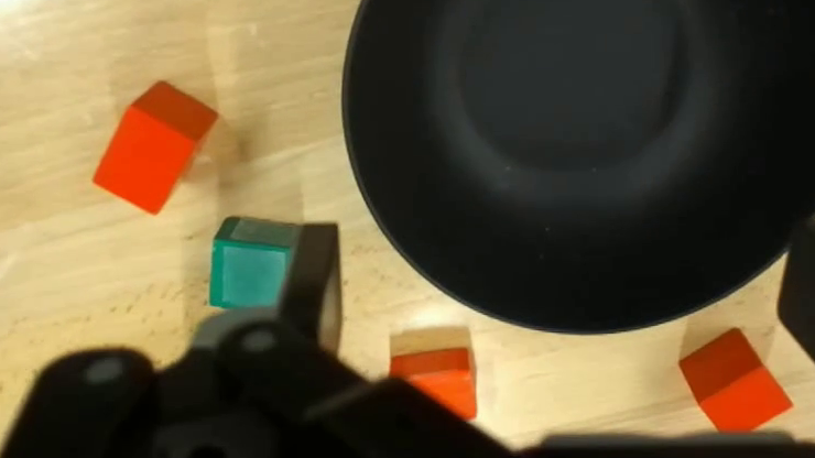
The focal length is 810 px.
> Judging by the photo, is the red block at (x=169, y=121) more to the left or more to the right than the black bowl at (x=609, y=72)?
left
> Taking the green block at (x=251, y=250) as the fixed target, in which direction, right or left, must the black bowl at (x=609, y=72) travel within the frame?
left
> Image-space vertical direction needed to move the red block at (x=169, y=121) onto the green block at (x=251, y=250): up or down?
down
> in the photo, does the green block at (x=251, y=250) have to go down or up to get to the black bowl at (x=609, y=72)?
up
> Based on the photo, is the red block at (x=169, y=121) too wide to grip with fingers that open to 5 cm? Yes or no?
no
